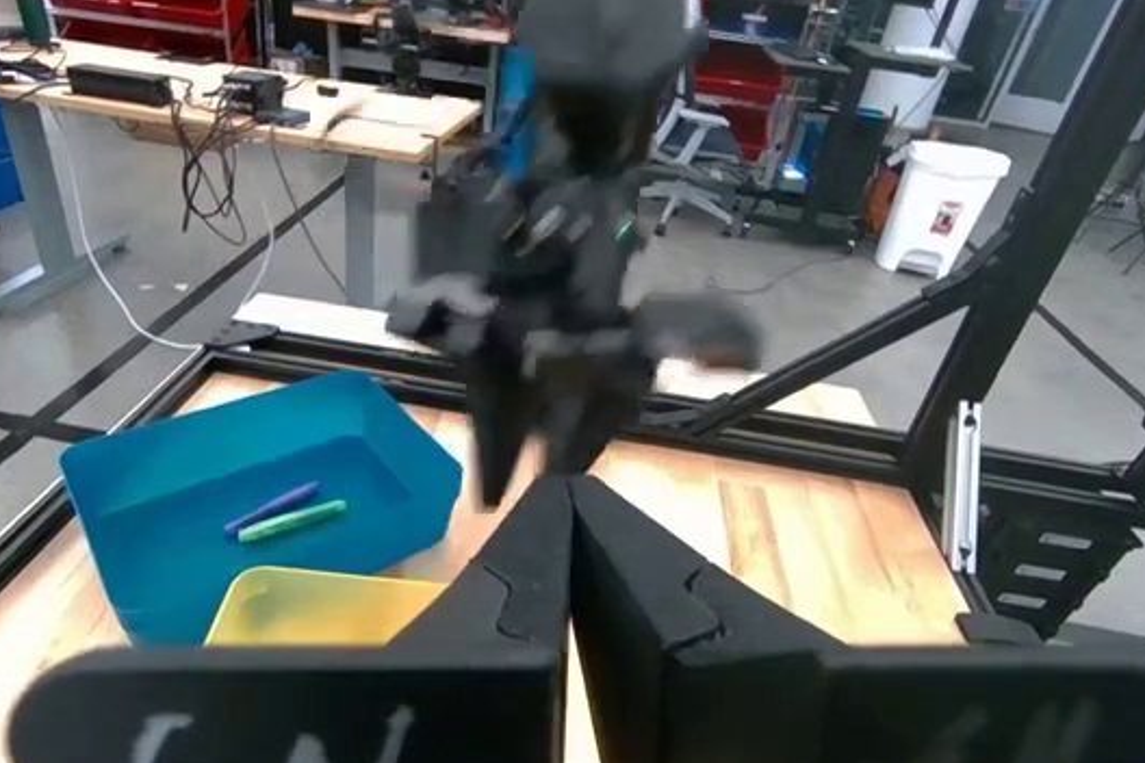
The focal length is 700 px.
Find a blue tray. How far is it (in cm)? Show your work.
Location: (165, 480)
Opposite edges: (96, 559), (430, 438)
Apparent size = sqrt((430 - 96)^2 + (559 - 438)^2) = 355 px
Actual size ≈ 26.9 cm
Distance = focal length * actual size / apparent size = 700 * 26.9 / 355 = 53.0 cm
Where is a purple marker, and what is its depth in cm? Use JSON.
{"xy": [296, 495], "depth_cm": 58.7}
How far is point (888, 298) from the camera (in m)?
3.406
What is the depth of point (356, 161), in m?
2.275
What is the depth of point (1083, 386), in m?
2.791
